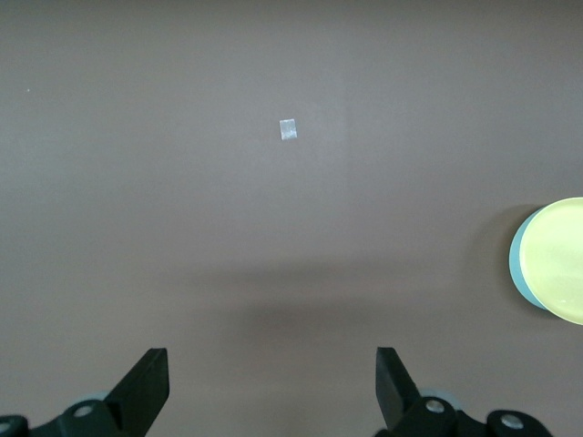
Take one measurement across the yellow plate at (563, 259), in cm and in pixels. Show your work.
Actual size ≈ 17.1 cm
Edges: (551, 204), (551, 311)
Size in the image = 311 − 204 = 107 px
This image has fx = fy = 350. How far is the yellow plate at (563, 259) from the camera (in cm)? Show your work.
Depth = focal length × actual size / size in the image = 350 × 17.1 / 107 = 55.9 cm
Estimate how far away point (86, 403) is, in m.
0.11
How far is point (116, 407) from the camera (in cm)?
11.3
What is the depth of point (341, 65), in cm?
53.6
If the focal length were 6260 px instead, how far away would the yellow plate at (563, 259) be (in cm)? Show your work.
Depth = focal length × actual size / size in the image = 6260 × 17.1 / 107 = 1000.4 cm
